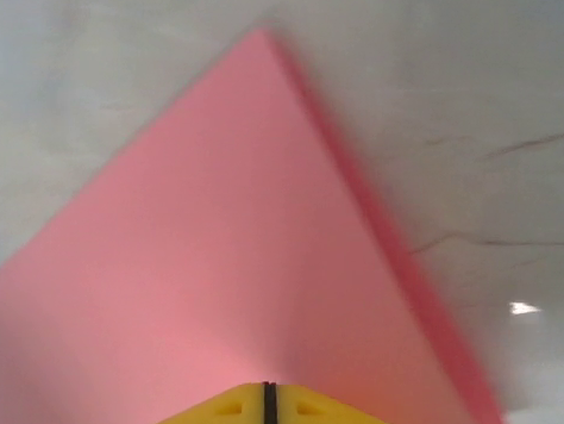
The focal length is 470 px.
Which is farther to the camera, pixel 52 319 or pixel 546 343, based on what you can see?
pixel 52 319

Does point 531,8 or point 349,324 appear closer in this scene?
point 531,8

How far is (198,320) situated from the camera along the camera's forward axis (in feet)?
0.393

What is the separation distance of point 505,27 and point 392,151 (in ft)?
0.084

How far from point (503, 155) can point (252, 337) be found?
6.9cm

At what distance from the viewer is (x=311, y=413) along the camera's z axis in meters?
0.077

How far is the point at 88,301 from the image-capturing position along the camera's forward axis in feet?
0.445

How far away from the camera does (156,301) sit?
0.124 metres

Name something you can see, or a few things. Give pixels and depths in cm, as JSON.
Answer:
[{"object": "paper", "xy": [210, 268], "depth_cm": 11.2}]

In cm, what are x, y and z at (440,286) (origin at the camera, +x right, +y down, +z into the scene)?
(3.1, 1.5, 9.1)

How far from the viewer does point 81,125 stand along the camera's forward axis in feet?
0.370

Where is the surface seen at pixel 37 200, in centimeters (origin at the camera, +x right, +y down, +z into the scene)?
(-6.9, -0.3, 12.9)

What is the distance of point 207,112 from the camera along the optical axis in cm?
9.8

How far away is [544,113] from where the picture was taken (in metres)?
0.075

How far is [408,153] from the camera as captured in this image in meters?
0.085

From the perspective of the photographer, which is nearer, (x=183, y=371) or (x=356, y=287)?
(x=356, y=287)

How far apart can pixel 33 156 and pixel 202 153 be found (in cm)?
5.4

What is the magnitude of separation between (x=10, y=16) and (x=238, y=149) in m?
0.065
